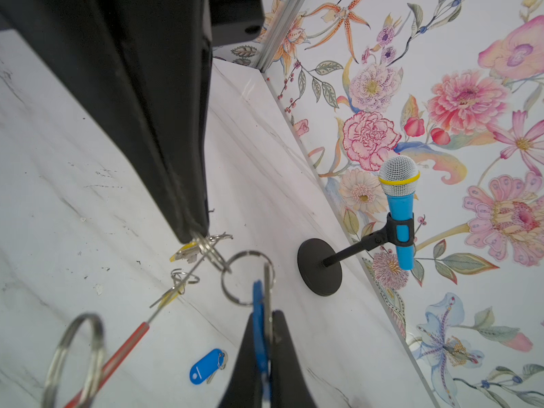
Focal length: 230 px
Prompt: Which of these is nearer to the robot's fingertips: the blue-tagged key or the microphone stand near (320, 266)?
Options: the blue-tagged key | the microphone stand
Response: the blue-tagged key

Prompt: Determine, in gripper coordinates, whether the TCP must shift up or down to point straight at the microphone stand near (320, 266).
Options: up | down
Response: down

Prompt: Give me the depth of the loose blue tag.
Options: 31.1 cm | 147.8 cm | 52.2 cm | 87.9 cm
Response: 31.1 cm

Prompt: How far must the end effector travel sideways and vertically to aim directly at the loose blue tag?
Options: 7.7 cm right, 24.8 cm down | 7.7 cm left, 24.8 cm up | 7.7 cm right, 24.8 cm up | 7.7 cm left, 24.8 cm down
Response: 7.7 cm left, 24.8 cm down

